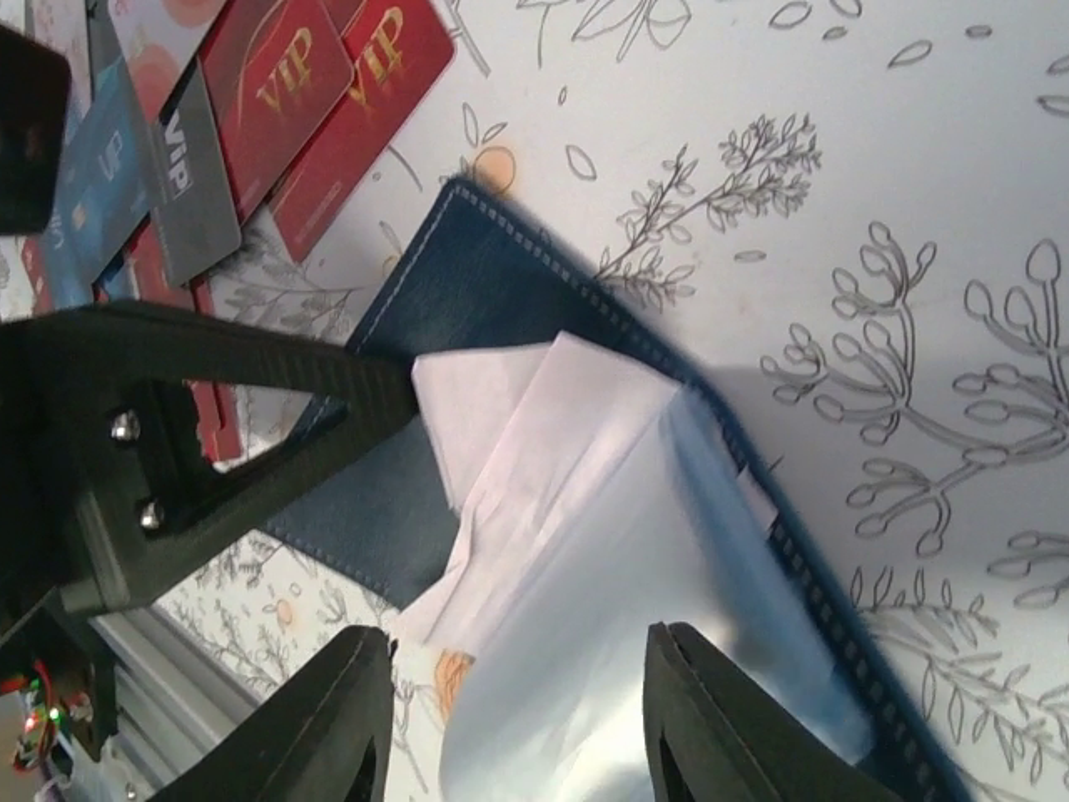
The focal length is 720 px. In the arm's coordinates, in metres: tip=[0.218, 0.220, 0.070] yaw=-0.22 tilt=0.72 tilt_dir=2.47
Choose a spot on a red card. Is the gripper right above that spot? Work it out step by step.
Red card: at (398, 40)
Where the gripper would land: (699, 555)
Offset right in the picture ≈ -0.086 m
Offset up in the picture ≈ 0.112 m
Picture right, in the arm's axes = (cos(yaw), sin(yaw)) = (cos(-0.22), sin(-0.22)) = (0.976, -0.218)
Picture up, in the arm's axes = (-sin(yaw), cos(yaw)) = (0.218, 0.976)
Move = offset right · picture right + offset up · picture up = -0.086 · (0.976, -0.218) + 0.112 · (0.218, 0.976) = (-0.060, 0.128) m
New position = tip + move = (0.218, 0.220) + (-0.060, 0.128) = (0.158, 0.348) m
Distance to move = √((-0.060)² + 0.128²) = 0.141 m
Lined up (within 0.02 m)? 0.141 ≥ 0.02, so no
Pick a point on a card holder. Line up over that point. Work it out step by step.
Card holder: at (486, 288)
Where the gripper would land: (699, 555)
Offset right in the picture ≈ -0.057 m
Offset up in the picture ≈ 0.051 m
Picture right, in the arm's axes = (cos(yaw), sin(yaw)) = (cos(-0.22), sin(-0.22)) = (0.976, -0.218)
Picture up, in the arm's axes = (-sin(yaw), cos(yaw)) = (0.218, 0.976)
Move = offset right · picture right + offset up · picture up = -0.057 · (0.976, -0.218) + 0.051 · (0.218, 0.976) = (-0.045, 0.062) m
New position = tip + move = (0.218, 0.220) + (-0.045, 0.062) = (0.173, 0.282) m
Distance to move = √((-0.045)² + 0.062²) = 0.077 m
Lined up before moving (within 0.02 m)? 0.077 ≥ 0.02, so no
